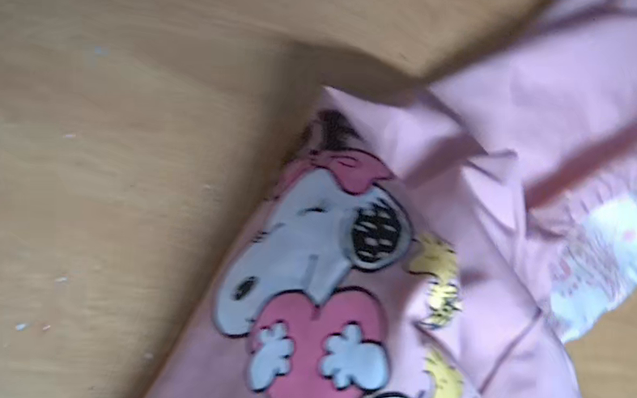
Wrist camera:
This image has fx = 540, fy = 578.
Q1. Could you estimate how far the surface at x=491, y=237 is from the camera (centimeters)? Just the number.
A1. 27.1

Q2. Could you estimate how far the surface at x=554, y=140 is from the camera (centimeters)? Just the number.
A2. 36.2

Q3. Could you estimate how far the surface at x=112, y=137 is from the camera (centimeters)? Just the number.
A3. 29.1

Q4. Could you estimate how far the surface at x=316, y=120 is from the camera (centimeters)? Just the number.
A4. 27.0

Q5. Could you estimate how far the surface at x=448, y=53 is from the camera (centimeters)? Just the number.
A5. 37.0

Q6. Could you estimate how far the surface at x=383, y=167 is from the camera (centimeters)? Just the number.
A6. 24.1

